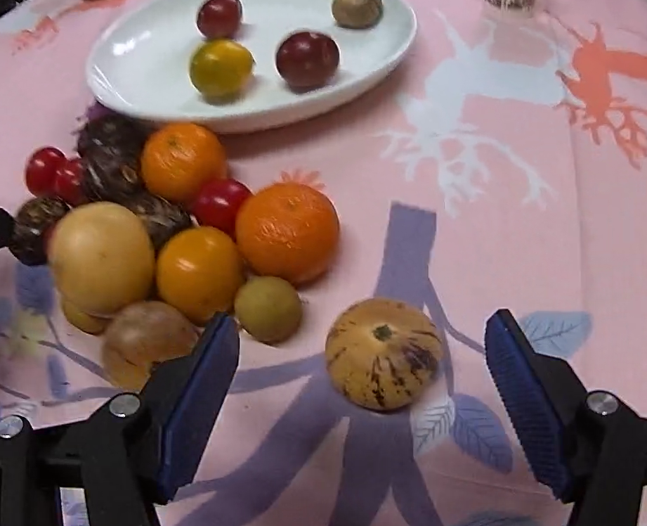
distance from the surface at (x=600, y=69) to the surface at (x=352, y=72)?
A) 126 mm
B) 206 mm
B
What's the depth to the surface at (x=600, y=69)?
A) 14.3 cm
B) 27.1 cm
B
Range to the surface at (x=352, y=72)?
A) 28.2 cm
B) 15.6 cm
A
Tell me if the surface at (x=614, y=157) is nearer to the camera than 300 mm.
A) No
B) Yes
B
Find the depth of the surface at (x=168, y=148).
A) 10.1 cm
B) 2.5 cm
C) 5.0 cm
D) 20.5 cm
D
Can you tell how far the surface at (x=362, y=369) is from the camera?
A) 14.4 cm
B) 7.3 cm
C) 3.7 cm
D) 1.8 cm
A
